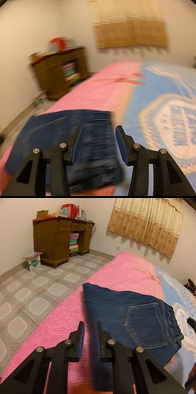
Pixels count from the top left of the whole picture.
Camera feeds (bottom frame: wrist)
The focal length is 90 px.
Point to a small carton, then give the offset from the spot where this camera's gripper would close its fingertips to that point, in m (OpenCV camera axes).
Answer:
(33, 261), offset (-0.886, -0.548, 0.879)

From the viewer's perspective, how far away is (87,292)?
0.24 meters

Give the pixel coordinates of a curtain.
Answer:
[145,224]

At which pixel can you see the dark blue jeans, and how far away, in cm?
(124, 316), 19.2 cm

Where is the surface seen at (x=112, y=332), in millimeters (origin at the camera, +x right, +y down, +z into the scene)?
(29, 69, 161)

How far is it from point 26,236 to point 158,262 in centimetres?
246.3

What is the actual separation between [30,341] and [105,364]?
0.15 metres

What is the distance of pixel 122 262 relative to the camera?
0.54 m

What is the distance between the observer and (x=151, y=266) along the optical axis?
75.8cm

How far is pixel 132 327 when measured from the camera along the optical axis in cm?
17.5

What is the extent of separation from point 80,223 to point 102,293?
1575mm

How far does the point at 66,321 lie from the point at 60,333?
1.31 inches

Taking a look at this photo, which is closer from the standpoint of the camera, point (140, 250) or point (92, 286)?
point (92, 286)

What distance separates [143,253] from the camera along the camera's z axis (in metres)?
1.62

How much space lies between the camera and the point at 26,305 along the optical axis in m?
0.66

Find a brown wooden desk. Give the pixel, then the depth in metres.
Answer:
[60,238], 1.005 metres

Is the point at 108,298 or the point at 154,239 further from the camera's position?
the point at 154,239

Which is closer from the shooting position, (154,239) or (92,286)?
(92,286)

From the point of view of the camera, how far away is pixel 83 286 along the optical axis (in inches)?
10.41

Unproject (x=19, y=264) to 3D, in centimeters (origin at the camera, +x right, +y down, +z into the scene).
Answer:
(-118.0, -50.1, 95.8)

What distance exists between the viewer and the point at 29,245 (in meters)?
1.00
